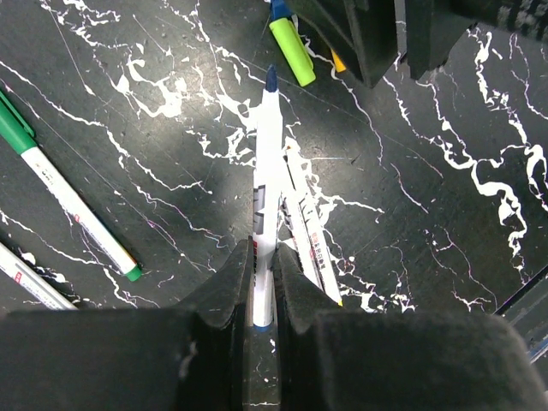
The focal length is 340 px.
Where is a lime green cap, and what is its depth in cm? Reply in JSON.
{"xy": [291, 50], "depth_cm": 20.6}
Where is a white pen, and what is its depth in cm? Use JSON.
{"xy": [267, 163], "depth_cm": 11.1}
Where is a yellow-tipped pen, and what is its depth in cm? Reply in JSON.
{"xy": [310, 235], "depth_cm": 24.0}
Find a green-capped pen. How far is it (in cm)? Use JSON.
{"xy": [60, 193], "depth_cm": 19.8}
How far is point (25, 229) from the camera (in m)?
0.207
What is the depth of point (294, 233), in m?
0.237
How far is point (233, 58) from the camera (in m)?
0.209
